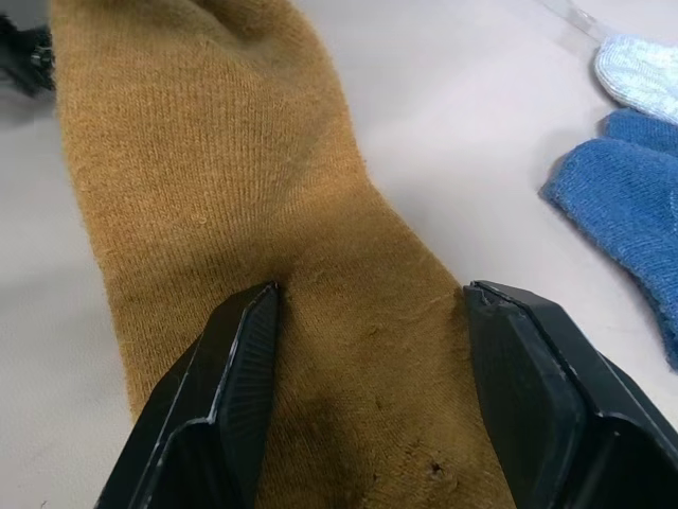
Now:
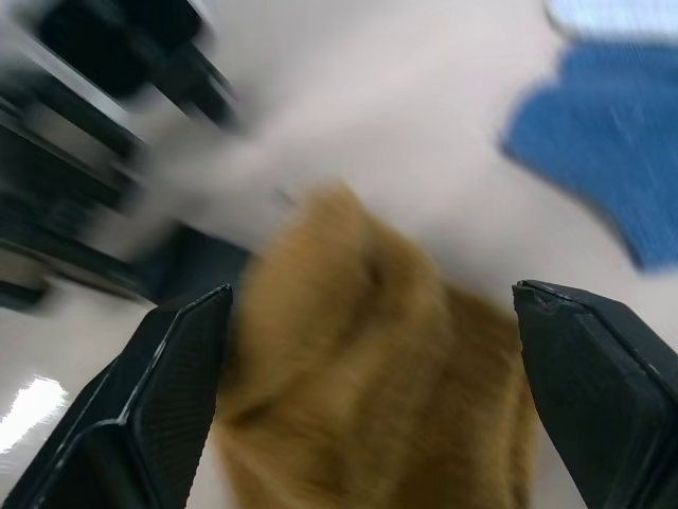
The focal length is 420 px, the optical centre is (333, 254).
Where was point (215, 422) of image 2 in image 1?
on the gripper
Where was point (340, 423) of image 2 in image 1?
out of view
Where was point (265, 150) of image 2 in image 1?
hidden
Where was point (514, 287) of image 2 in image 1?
on the gripper
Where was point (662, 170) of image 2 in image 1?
out of view
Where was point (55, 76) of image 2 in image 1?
out of view
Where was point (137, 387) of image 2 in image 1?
on the gripper
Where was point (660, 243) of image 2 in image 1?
out of view
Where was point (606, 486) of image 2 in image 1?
on the gripper
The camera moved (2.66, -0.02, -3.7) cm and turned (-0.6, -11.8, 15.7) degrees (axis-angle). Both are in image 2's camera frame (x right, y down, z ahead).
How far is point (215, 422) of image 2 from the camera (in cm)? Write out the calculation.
Match in image 1: it moves with the camera, so can't triangulate
Depth by eye ≈ 9.0 cm
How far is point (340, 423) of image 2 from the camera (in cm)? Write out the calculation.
Match in image 1: out of view, so can't triangulate
Depth by eye ≈ 8.8 cm
